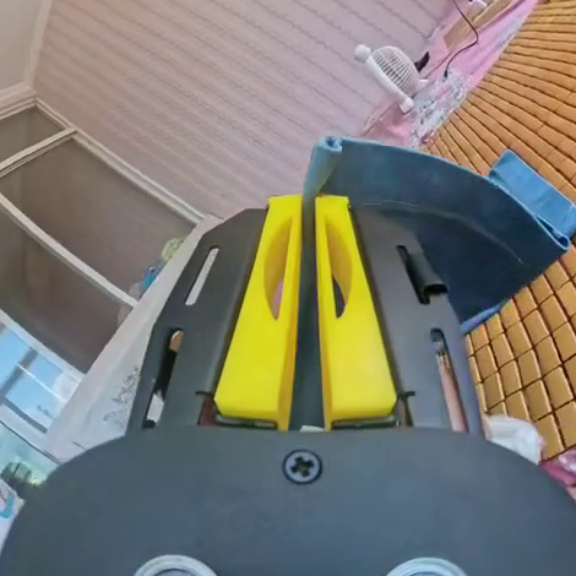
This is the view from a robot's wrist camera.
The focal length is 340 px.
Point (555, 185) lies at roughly 0.35 m from the camera.
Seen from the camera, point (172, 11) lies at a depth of 1.60 m.
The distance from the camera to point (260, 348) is 0.07 m.
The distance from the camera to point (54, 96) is 2.14 m.
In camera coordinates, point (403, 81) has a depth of 1.06 m.
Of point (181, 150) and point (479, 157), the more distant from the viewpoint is point (181, 150).
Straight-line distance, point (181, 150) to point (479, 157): 2.14 m.
